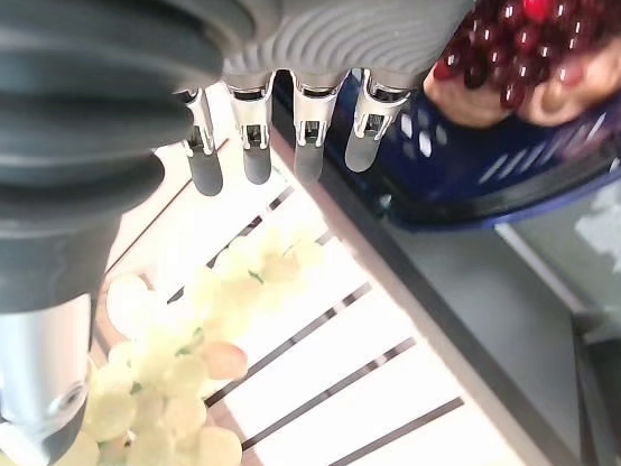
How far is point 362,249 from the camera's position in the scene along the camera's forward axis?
0.943 ft

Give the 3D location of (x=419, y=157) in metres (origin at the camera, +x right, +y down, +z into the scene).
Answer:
(0.116, -0.080, 0.401)

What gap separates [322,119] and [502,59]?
27.1cm

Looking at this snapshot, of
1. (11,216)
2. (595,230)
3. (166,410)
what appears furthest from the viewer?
(595,230)

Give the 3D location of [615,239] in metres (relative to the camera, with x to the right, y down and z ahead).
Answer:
(0.466, 0.012, 0.584)

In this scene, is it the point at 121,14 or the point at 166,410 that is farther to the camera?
the point at 166,410

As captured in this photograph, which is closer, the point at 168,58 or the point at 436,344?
the point at 168,58

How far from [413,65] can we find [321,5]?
0.137ft

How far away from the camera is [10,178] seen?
0.04 meters

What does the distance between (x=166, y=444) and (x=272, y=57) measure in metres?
0.14

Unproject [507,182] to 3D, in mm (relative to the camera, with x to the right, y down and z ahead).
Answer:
(182, -46, 354)

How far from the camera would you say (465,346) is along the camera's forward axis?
0.28 m

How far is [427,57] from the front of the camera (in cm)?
9.8

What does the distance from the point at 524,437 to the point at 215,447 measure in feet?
0.76

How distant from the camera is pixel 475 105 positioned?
385 mm

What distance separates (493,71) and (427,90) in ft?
0.23

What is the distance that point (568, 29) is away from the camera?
313mm

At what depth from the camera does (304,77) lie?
135mm

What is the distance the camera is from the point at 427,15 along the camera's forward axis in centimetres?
7.9

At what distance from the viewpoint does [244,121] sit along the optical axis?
14.2cm

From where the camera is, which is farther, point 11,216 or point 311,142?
point 311,142

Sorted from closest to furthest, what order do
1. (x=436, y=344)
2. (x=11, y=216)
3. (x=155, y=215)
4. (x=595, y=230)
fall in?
(x=11, y=216) < (x=436, y=344) < (x=155, y=215) < (x=595, y=230)

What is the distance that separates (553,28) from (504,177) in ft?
0.40
